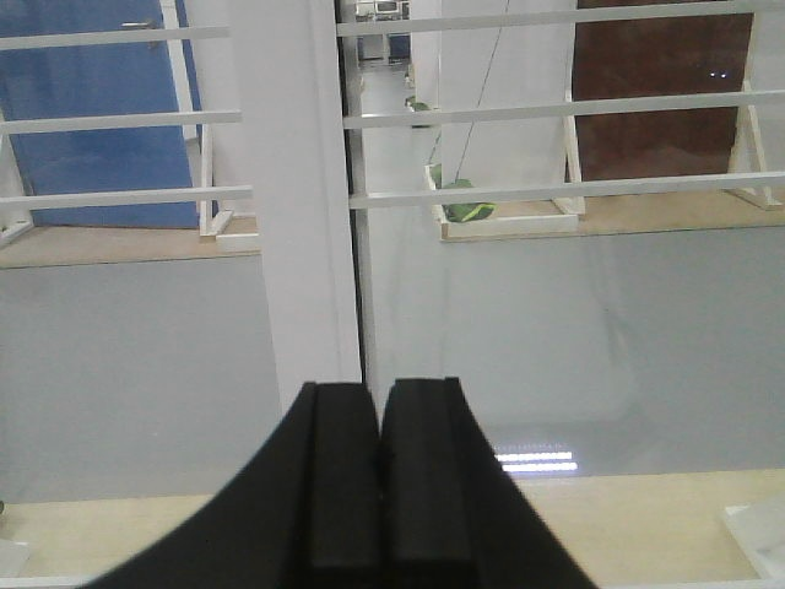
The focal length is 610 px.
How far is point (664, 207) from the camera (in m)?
0.509
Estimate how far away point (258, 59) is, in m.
0.468
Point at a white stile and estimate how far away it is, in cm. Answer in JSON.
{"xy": [301, 209], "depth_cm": 51.1}
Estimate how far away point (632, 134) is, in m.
0.487
